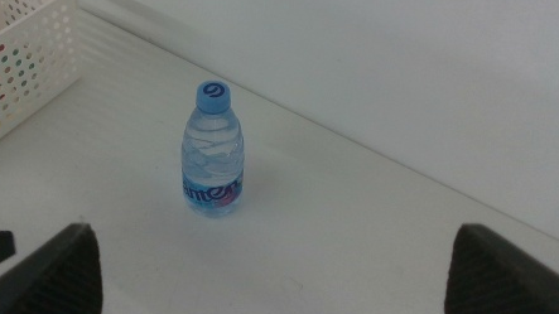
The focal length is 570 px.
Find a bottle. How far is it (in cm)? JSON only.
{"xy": [213, 139], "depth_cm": 53.9}
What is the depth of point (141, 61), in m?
0.80
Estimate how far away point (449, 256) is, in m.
0.61
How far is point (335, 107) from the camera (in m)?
0.70
